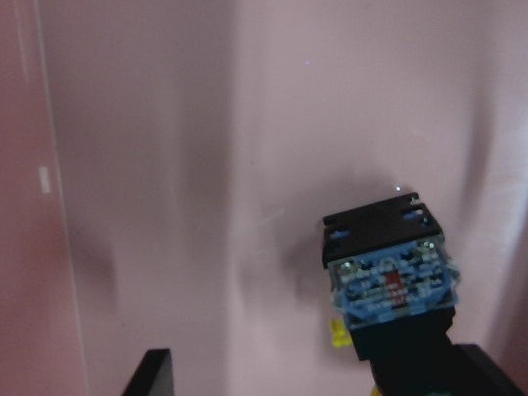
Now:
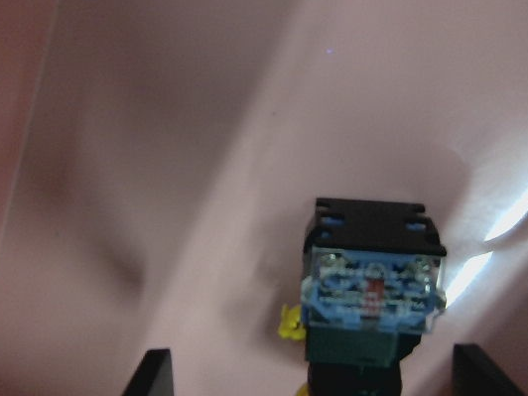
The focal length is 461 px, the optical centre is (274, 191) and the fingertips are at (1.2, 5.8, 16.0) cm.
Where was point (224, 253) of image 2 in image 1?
[264, 291]
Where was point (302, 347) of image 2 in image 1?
[354, 349]
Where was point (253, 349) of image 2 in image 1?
[322, 367]
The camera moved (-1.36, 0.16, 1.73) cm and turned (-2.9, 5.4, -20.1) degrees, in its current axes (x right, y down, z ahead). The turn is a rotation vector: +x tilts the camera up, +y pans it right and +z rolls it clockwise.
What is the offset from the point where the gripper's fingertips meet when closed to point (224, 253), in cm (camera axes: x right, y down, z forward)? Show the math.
In image 1: (264, 291)
Lens distortion: small
With the camera's turn undone = (264, 291) rotated by (2.9, -5.4, 20.1) degrees = (192, 251)
Parallax in x = 192 - 224 = -32 px
Pixels from centre = 192 - 274 = -82 px
Depth = (focal length * move right - pixels from centre * move ahead) / parallax = (461 * (-1.36) - (-82) * 1.73) / (-32) = (-626.96 - (-141.86)) / (-32) = -485.1 / (-32) = 15.2 cm
Right of the camera = (x - centre x) * depth / focal length = (224 - 274) * 15.2 / 461 = -1.6 cm
Down from the camera = (y - centre y) * depth / focal length = (253 - 191) * 15.2 / 461 = 2.0 cm
Offset = (right, down, depth) - fingertips = (-1.6, 2.0, 15.2) - (1.2, 5.8, 16.0) = (-2.8, -3.8, -0.8) cm
Would closing now pinch that exact spot? no
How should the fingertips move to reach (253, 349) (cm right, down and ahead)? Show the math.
In image 1: (322, 367)
Lens distortion: small
With the camera's turn undone = (322, 367) rotated by (2.9, -5.4, 20.1) degrees = (221, 339)
Parallax in x = 221 - 253 = -32 px
Pixels from centre = 221 - 274 = -53 px
Depth = (focal length * move right - pixels from centre * move ahead) / parallax = (461 * (-1.36) - (-53) * 1.73) / (-32) = (-626.96 - (-91.69)) / (-32) = -535.27 / (-32) = 16.7 cm
Right of the camera = (x - centre x) * depth / focal length = (253 - 274) * 16.7 / 461 = -0.8 cm
Down from the camera = (y - centre y) * depth / focal length = (349 - 191) * 16.7 / 461 = 5.7 cm
Offset = (right, down, depth) - fingertips = (-0.8, 5.7, 16.7) - (1.2, 5.8, 16.0) = (-2.0, -0.1, 0.7) cm
Would closing now pinch that exact spot? maybe
